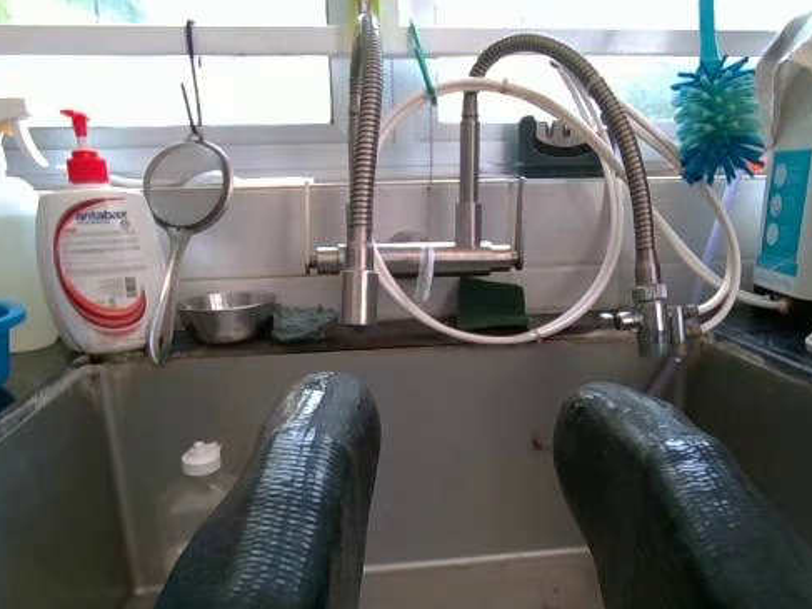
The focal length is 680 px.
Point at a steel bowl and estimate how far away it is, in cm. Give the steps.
Position in the image: (217, 319)
Edge pixels: (180, 317), (270, 317)
Size in pixels = 270 - 180 = 90 px
Actual size ~ 7.3 cm
Depth = focal length * actual size / size in pixels = 680 * 7.3 / 90 = 55.2 cm
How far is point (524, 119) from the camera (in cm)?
65.7
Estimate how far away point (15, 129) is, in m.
0.531
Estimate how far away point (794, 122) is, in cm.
55.0
